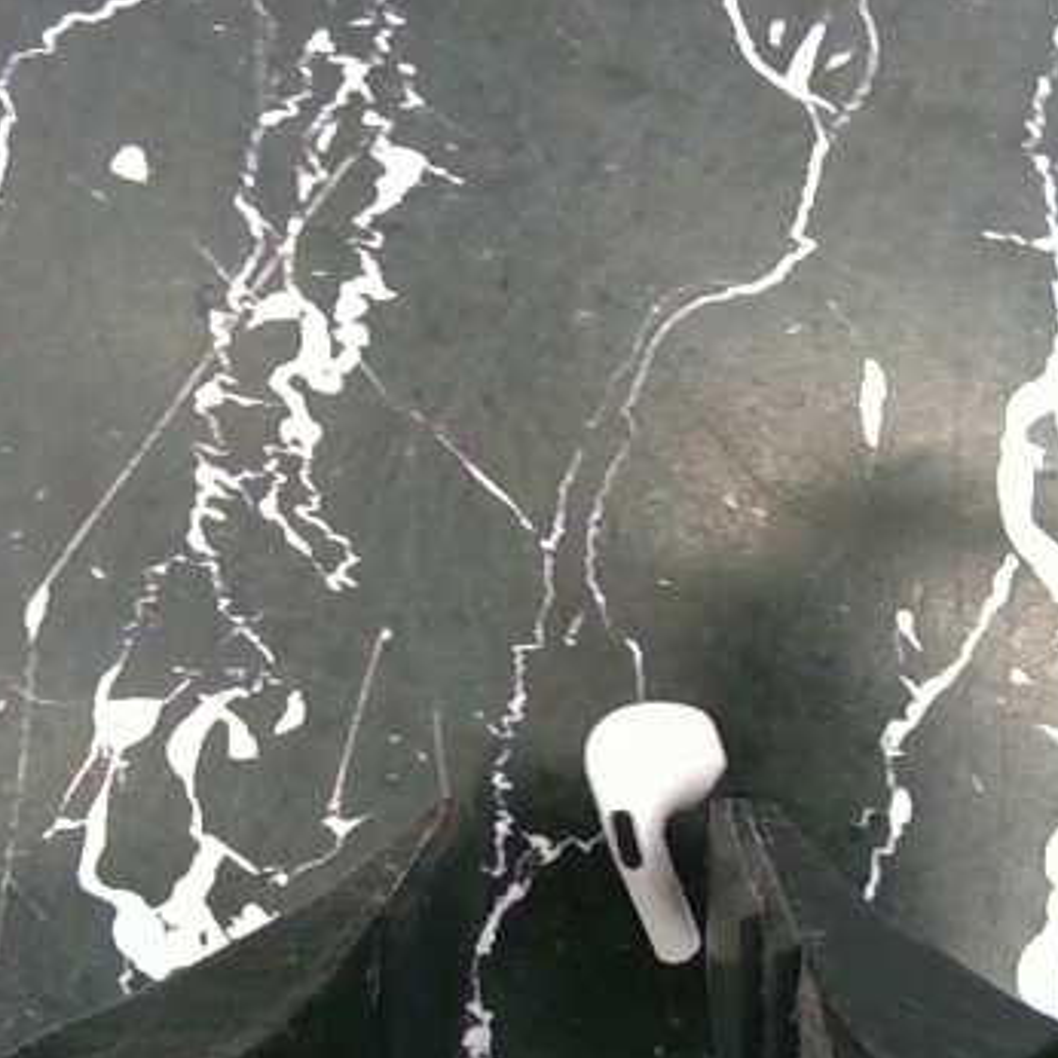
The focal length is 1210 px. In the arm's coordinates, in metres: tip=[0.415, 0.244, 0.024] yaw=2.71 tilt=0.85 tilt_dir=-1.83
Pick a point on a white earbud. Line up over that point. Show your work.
White earbud: at (658, 759)
Where the gripper would land: (601, 814)
Offset right in the image ≈ 0.007 m
Offset up in the image ≈ 0.007 m
Image right, in the arm's axes = (cos(yaw), sin(yaw)) = (cos(2.71), sin(2.71)) = (-0.908, 0.418)
Image up, in the arm's axes = (-sin(yaw), cos(yaw)) = (-0.418, -0.908)
Move = offset right · image right + offset up · image up = 0.007 · (-0.908, 0.418) + 0.007 · (-0.418, -0.908) = (-0.009, -0.003) m
Goal = tip + move = (0.415, 0.244) + (-0.009, -0.003) = (0.406, 0.241) m
Length of the move = √((-0.009)² + (-0.003)²) = 0.009 m
Lined up before the move (within 0.02 m)? 0.009 < 0.02, so yes
